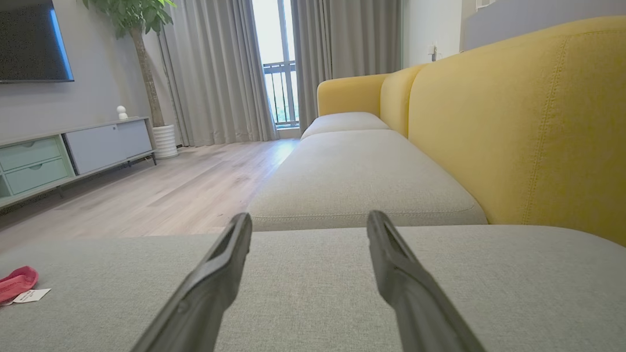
The distance from the camera to the potted plant at (131, 1) comes out to 2.7 m.
Between the spot at pixel (620, 168) and the TV cabinet at (38, 157), the distance is 2.7 m.
The camera is separated from the spot at pixel (310, 4) by 3.4 m.
The TV cabinet at (38, 157) appears at a camera distance of 1.8 m.
